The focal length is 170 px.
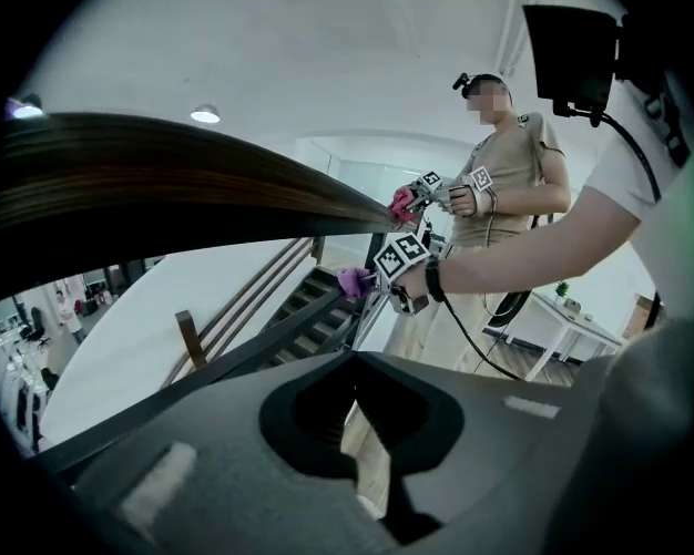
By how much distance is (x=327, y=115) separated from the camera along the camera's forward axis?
182.6 cm

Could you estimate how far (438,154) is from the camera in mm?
2056

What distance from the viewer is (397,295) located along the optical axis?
0.357 meters

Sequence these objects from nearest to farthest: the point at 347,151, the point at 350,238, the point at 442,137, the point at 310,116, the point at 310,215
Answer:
1. the point at 310,215
2. the point at 442,137
3. the point at 310,116
4. the point at 347,151
5. the point at 350,238

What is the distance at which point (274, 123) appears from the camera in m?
2.273

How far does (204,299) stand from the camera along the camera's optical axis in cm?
134.8

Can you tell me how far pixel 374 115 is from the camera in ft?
5.186

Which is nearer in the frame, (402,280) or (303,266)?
(402,280)

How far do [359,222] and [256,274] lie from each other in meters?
1.878

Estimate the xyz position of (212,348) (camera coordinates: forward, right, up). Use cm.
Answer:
(146.6, -146.1, -78.6)

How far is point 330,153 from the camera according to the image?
132.40 inches

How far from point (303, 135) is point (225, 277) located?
8.115 ft

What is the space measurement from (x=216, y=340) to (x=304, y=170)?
2.100m

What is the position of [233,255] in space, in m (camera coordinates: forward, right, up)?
(1.510, -1.162, 0.216)

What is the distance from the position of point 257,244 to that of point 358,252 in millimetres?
2908

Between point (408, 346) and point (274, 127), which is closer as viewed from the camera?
point (408, 346)

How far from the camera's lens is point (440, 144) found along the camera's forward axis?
1486mm

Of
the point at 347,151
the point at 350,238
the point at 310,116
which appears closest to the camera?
the point at 310,116

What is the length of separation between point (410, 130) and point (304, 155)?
215.3cm

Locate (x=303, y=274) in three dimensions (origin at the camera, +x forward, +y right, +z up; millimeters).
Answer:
(2543, -681, 50)

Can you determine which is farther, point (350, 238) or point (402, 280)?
point (350, 238)

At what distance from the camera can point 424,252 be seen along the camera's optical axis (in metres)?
0.310

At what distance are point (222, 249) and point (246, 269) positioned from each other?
37.3 centimetres
